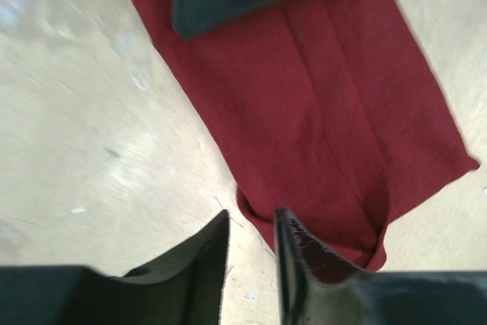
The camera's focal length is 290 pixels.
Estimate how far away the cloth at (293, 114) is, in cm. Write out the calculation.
Physical size ≈ 15.4 cm
Edge pixels: (222, 152), (419, 48)
Size in pixels = √((419 − 222)² + (152 − 48)²) = 223 px
Depth = focal length × physical size ÷ size in pixels = 290 × 15.4 ÷ 223 = 20.0 cm
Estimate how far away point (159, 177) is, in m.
0.214
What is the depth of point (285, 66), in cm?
19.4
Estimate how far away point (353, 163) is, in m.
0.212
